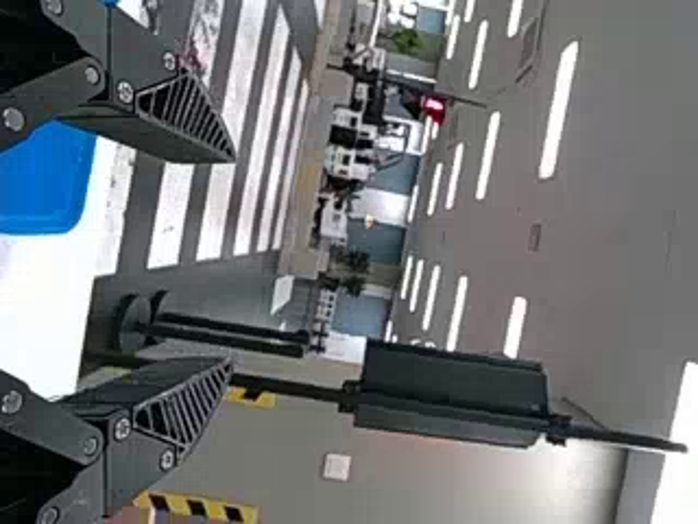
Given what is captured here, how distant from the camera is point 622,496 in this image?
7.789 ft

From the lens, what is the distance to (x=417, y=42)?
10.541 metres

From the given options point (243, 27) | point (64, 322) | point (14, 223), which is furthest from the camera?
point (243, 27)

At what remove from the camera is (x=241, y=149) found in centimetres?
380.7

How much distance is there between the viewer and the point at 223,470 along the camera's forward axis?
94.84 inches

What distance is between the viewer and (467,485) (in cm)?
238.6

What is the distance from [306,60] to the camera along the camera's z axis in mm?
5655

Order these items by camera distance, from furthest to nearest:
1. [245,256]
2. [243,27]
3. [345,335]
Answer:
1. [345,335]
2. [245,256]
3. [243,27]

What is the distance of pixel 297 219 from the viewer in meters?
6.923

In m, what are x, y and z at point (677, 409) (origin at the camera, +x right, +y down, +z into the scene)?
(1.566, 0.706, 2.103)

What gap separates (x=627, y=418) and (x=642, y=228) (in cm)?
109.5

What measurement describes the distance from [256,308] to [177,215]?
287.6 cm

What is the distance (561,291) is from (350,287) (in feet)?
27.803

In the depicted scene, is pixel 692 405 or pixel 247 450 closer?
pixel 692 405

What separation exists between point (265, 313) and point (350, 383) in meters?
4.563

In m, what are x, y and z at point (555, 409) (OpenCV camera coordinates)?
(1.356, 0.971, 2.986)

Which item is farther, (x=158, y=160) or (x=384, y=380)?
(x=158, y=160)

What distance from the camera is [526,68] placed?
5418 mm

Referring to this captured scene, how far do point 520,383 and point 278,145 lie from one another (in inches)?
157.50

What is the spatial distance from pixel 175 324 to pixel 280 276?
4.024 meters

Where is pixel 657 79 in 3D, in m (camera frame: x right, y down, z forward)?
(1.924, -1.141, 2.751)

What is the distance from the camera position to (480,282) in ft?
18.801

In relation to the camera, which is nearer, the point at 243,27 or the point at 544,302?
the point at 243,27
